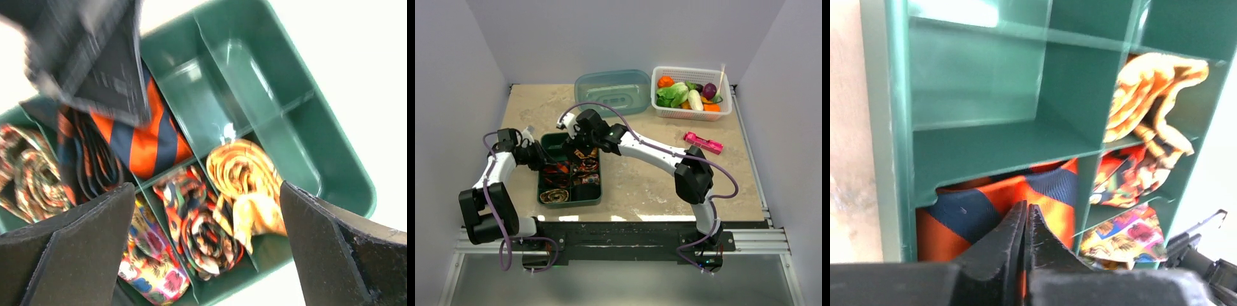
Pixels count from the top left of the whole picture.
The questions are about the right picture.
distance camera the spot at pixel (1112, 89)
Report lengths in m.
Roughly 0.159 m.
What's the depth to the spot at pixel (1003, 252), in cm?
It's 8.3 cm away.
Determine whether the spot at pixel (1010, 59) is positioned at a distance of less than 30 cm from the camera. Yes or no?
Yes
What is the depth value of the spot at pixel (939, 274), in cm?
3.4 cm.
